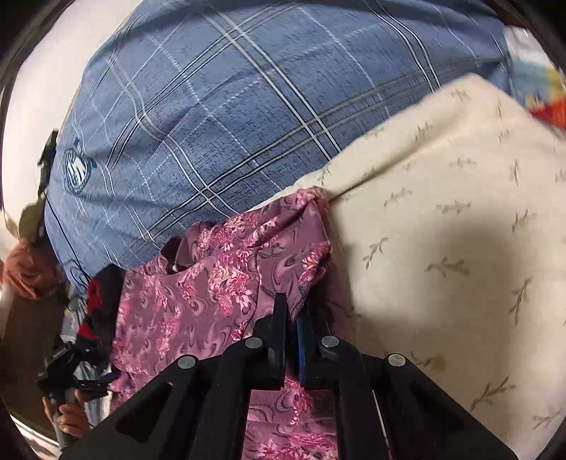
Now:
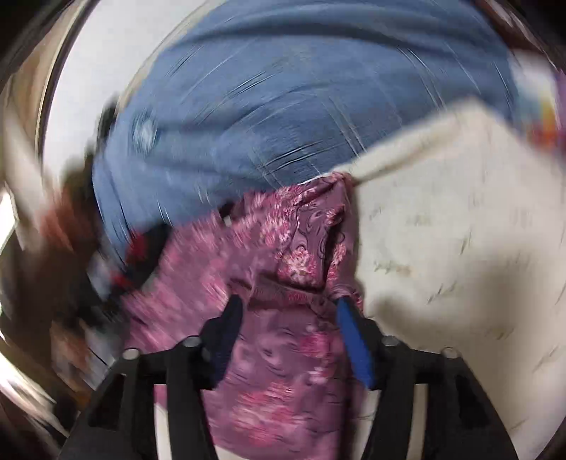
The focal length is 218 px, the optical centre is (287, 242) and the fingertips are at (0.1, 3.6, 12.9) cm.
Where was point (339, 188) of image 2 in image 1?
[311, 216]
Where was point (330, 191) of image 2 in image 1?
[298, 222]
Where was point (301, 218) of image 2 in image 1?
[263, 268]
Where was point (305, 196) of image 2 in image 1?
[262, 233]
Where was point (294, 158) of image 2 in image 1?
[244, 173]
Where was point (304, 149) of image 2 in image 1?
[256, 159]
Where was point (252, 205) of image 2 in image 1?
[197, 245]
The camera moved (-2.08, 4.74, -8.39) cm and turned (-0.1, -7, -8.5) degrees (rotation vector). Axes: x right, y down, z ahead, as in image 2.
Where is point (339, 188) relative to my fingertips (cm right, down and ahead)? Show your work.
Same point in image 1: (311, 216)
Lens distortion: too large to triangulate
Estimated depth ≈ 24.3 cm
Right of the camera ≈ 6.0 cm
Down from the camera ≈ -6.4 cm
Offset = (right, down, depth) - fingertips = (6.0, -6.4, 24.3) - (0.1, 3.6, 12.9) = (5.9, -10.0, 11.4) cm
Between the fingers? no
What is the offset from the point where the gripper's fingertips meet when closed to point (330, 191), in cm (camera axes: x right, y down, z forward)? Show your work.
Same point in image 1: (298, 222)
Lens distortion: small
Corrected for the turn = (298, 222) rotated by (0.1, 7, 8.5) degrees = (328, 225)
Parallax in y = 225 - 191 = 34 px
Pixels from centre = 225 - 242 = -17 px
Depth = (focal length * move down - pixels from centre * move ahead) / parallax = (218 * 4.74 - (-17) * (-8.39)) / 34 = (1033.32 - 142.63) / 34 = 890.69 / 34 = 26.2 cm
Right of the camera ≈ 5.2 cm
Down from the camera ≈ -6.3 cm
Offset = (right, down, depth) - fingertips = (5.2, -6.3, 26.2) - (0.1, 3.6, 12.9) = (5.1, -9.9, 13.3) cm
Between the fingers? no
